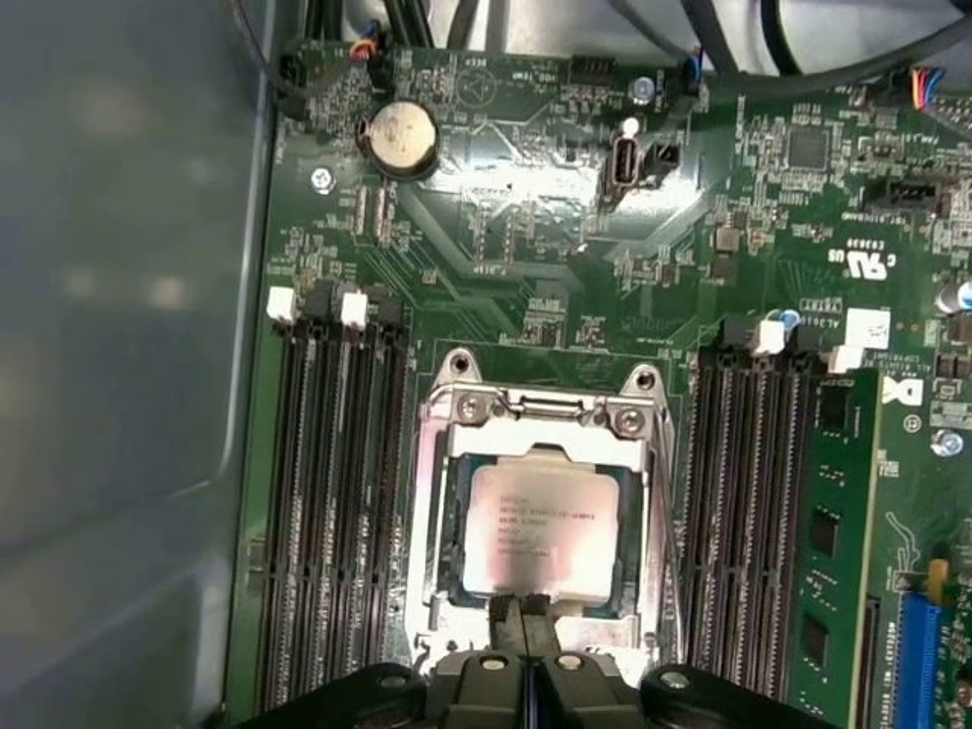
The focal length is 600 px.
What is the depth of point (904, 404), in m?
0.182
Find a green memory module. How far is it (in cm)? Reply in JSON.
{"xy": [837, 530], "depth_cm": 15.9}
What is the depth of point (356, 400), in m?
0.180
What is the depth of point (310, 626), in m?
0.181
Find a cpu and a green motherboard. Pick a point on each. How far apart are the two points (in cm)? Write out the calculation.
Cpu: pixel (539, 530), depth ≈ 17.4 cm
Green motherboard: pixel (501, 230), depth ≈ 18.4 cm
Difference across the image ≈ 9.0 cm
Depth difference = 18.4 − 17.4 = 1.0 cm
Straight-line distance = √(difference across the image² + depth difference²) = √(9.0² + 1.0²) = 9.1 cm
